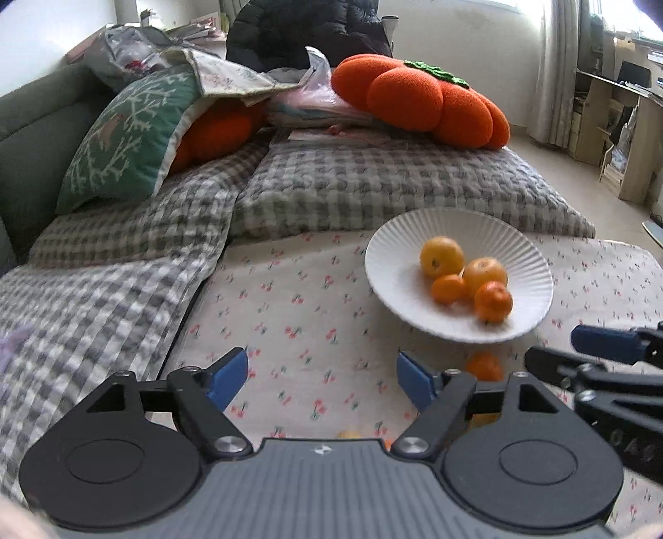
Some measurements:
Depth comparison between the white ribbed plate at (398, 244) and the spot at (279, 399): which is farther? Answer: The white ribbed plate at (398, 244) is further away.
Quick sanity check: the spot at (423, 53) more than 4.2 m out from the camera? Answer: no
